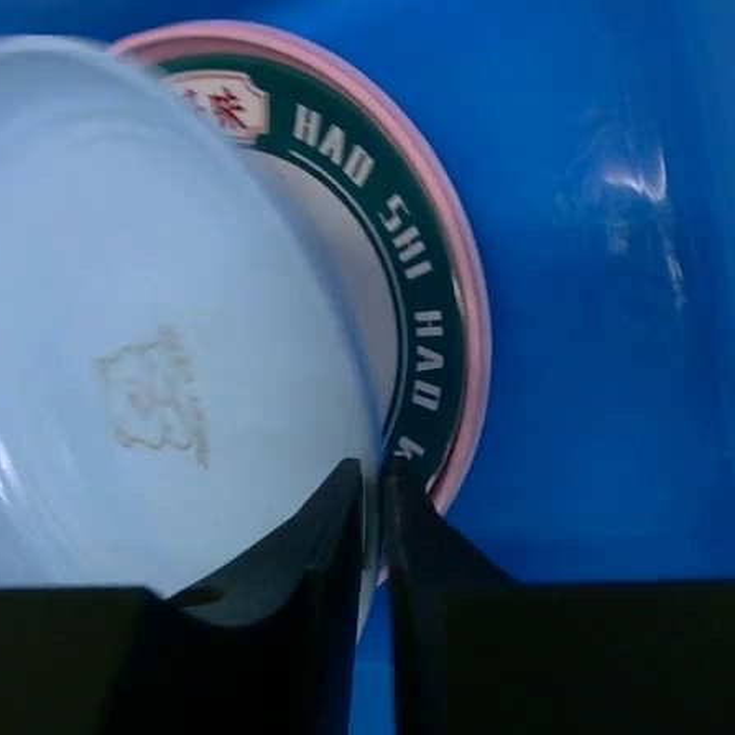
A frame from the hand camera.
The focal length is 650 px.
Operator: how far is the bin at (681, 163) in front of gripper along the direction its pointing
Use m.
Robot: 0.079 m more.
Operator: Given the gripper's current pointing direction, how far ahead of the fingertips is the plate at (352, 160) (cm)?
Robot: Still 8.8 cm.
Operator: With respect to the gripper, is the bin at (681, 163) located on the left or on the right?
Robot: Confirmed: right.
